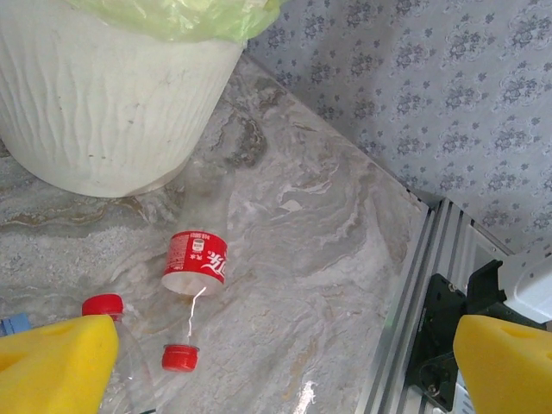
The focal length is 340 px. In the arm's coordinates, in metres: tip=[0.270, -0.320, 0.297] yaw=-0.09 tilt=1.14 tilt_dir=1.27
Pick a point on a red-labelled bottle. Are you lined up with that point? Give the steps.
Red-labelled bottle: pixel (195, 259)
Spot straight below the gripper: below the image
Offset right in the image ≈ 0.001 m
Offset up in the image ≈ 0.130 m
Image right, in the arm's axes = (cos(yaw), sin(yaw)) = (cos(-0.09), sin(-0.09)) = (0.996, -0.090)
Image up, in the arm's axes = (-sin(yaw), cos(yaw)) = (0.090, 0.996)
Move = offset right × image right + offset up × image up = 0.001 × (0.996, -0.090) + 0.130 × (0.090, 0.996) = (0.013, 0.129) m
New position = tip + move = (0.270, -0.320) + (0.013, 0.129) = (0.283, -0.191) m
Distance to move = √(0.013² + 0.129²) = 0.130 m
Lined up (within 0.02 m)? 0.130 ≥ 0.02, so no
